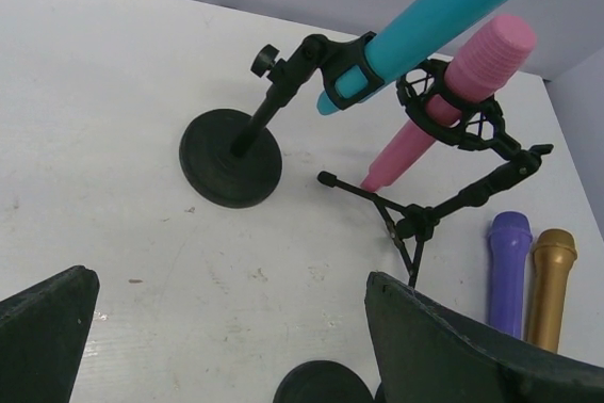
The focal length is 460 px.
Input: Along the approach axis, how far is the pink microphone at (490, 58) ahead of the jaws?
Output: Approx. 9.2 in.
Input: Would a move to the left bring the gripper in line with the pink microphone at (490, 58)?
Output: No.
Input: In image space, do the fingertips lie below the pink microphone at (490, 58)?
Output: Yes.
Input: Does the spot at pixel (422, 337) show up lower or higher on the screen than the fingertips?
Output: Lower.
